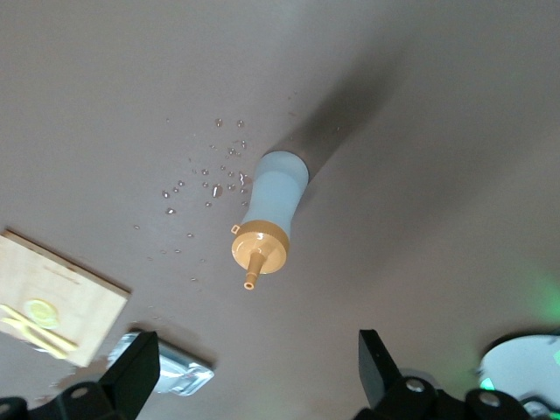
### Is the bottle at <267, 221> nearer the camera than pixel <132, 183> is?
Yes.

### Distance of pixel <454, 259> from the lens? Answer in metres. Answer in a sentence.
Pixel <454, 259> lies at roughly 0.490 metres from the camera.

### Q: distance between pixel <132, 183> and the bottle at <267, 221>? Answer in metres. Answer in a sentence.
The estimated distance from the bottle at <267, 221> to pixel <132, 183> is 0.276 metres.

### How far from the camera would you say pixel <314, 319> is? Answer in metres. Answer in a sentence.
The camera sees pixel <314, 319> at a depth of 0.610 metres.

### Which one is more in the foreground, pixel <367, 304> or pixel <195, 184>? Answer in a sentence.
Comparing how far pixel <367, 304> and pixel <195, 184> are from the camera, the nearer is pixel <195, 184>.

### How far is it from pixel <195, 184> over to pixel <221, 268>? Answer in metres. Answer in a sentence.
Pixel <221, 268> lies at a distance from pixel <195, 184> of about 0.161 metres.

### Camera-to-pixel <183, 214> range? Answer in metres. Answer in a sentence.
Pixel <183, 214> appears at a camera distance of 0.513 metres.

